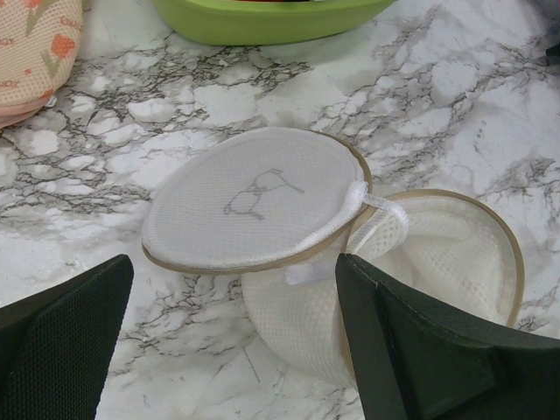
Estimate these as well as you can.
What's the z-distance of the spot at (377, 243) from the camera?
20.8 centimeters.
What's the z-distance of the spot at (3, 221) from the camera?
26.5 centimeters.
What's the z-distance of the spot at (174, 381) from the camera?
27.8 centimeters.
What's the z-distance of the spot at (301, 185) from the camera?
26.0 centimeters.
What's the z-distance of the spot at (244, 313) from the camera?
30.7 centimeters.
What's the z-distance of the spot at (522, 244) from the camera?
41.8 centimeters.
